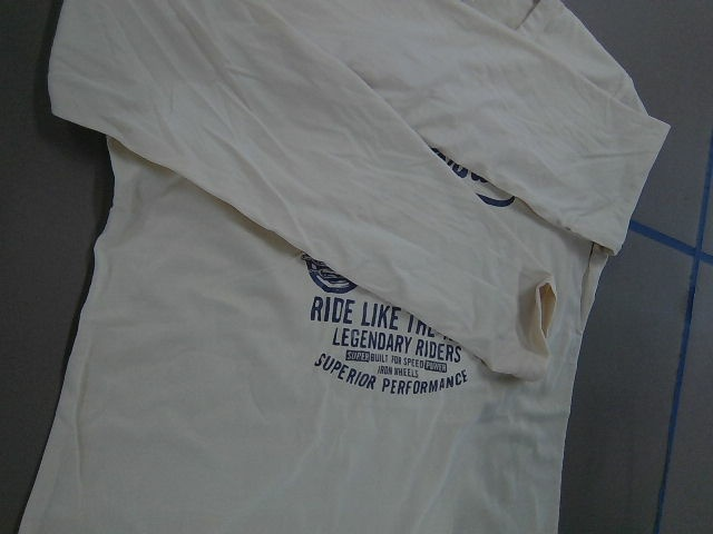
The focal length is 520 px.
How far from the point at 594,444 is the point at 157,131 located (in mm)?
455

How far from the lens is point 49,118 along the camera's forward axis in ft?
0.920

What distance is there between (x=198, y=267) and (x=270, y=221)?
0.173 feet

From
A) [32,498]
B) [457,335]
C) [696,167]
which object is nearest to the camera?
[32,498]

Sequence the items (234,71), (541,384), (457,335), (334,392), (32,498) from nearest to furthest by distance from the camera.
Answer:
1. (32,498)
2. (234,71)
3. (334,392)
4. (457,335)
5. (541,384)

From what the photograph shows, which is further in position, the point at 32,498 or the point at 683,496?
the point at 683,496

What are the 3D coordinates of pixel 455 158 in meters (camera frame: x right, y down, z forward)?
(0.076, -0.087, 0.404)

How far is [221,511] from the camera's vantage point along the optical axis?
32.0 cm

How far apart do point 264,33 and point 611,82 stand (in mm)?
341

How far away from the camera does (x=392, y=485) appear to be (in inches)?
14.88

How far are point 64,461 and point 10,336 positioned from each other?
0.242ft

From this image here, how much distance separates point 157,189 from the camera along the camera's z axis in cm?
30.4

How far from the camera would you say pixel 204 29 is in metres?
0.314

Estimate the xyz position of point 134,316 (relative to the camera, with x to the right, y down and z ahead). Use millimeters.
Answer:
(-128, 27, 299)

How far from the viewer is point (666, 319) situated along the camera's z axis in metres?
0.535

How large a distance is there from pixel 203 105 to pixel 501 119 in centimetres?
24.0

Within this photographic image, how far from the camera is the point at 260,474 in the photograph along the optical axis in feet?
1.088

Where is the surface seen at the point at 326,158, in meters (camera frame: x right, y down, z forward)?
(-0.020, -0.076, 0.353)

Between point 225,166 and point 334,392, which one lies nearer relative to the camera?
point 225,166

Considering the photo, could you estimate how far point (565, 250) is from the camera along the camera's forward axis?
46.2 centimetres

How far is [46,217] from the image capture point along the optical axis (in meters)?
0.280

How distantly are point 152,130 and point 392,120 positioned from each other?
16.5 centimetres

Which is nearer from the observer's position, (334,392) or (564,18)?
(334,392)
